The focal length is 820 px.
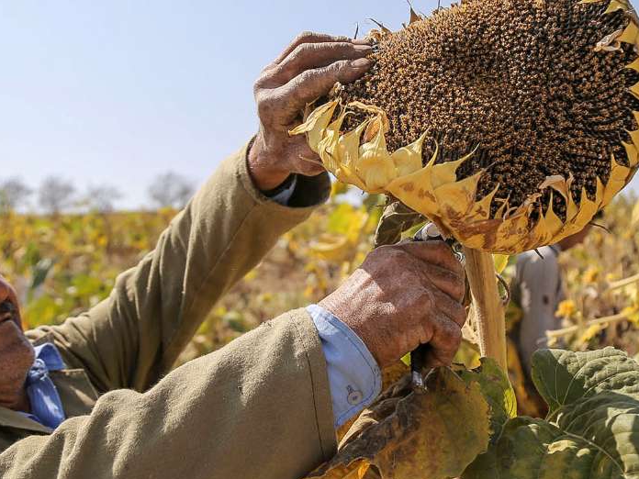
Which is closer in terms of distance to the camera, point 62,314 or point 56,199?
point 62,314

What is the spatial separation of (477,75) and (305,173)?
2.32 ft

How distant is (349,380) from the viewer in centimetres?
124

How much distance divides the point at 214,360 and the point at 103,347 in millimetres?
1491

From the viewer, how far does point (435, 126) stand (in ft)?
3.91

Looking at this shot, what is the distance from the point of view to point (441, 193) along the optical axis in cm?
116

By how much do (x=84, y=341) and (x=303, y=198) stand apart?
0.95 m

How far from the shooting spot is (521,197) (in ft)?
3.84

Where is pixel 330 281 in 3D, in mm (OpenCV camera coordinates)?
(112, 414, 8110)

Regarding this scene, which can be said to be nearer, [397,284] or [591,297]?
[397,284]

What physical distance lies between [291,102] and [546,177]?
0.54 m

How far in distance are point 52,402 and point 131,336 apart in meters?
0.42

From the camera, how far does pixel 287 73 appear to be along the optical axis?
1.56 metres

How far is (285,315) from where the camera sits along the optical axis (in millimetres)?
1287

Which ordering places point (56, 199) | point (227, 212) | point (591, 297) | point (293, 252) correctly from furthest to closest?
1. point (56, 199)
2. point (293, 252)
3. point (591, 297)
4. point (227, 212)

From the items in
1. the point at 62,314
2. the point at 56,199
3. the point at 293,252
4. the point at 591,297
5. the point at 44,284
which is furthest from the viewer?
the point at 56,199

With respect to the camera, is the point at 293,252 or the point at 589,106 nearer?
the point at 589,106

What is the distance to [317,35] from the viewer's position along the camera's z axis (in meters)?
1.57

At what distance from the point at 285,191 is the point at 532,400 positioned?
3.10 meters

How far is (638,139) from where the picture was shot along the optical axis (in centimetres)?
121

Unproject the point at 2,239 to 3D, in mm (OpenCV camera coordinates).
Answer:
(-5759, -6, 14843)

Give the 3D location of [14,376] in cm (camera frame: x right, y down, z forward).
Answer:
(-83, 37, 221)

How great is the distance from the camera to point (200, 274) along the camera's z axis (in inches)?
97.2
